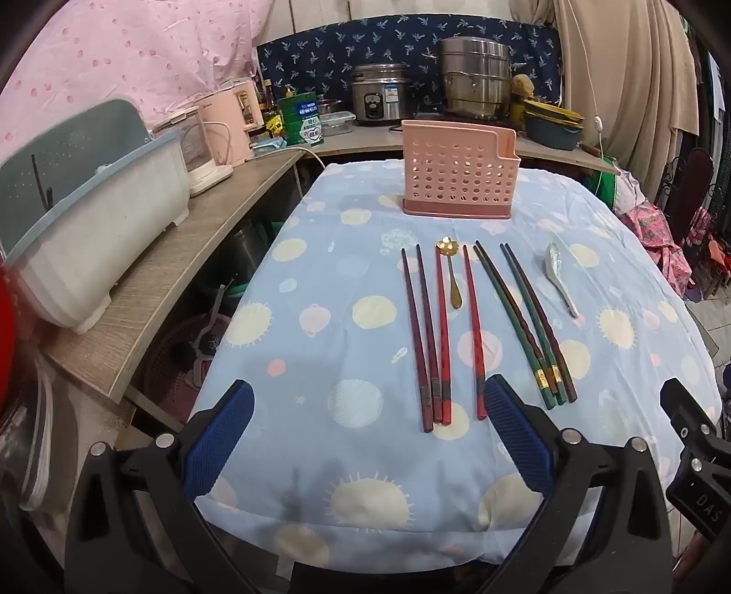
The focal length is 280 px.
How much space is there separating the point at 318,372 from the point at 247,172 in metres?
0.58

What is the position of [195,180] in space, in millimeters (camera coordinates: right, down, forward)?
(-421, -286, 559)

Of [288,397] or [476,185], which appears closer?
[288,397]

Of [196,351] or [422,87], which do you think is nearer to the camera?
[196,351]

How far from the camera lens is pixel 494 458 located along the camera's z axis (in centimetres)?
17.7

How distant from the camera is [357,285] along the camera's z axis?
1.077 feet

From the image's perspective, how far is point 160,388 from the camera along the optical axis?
1.691 ft

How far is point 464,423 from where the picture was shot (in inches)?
7.99

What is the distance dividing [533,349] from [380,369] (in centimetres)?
15.1

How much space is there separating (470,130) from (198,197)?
581mm

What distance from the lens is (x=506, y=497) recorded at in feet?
0.50

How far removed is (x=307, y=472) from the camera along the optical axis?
0.19m

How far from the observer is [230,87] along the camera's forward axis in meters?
0.55

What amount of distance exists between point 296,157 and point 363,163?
179 millimetres

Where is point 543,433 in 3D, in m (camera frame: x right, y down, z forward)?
(0.054, 0.042, 0.066)

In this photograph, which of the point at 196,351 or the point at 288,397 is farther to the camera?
the point at 196,351

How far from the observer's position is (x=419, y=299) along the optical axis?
305mm
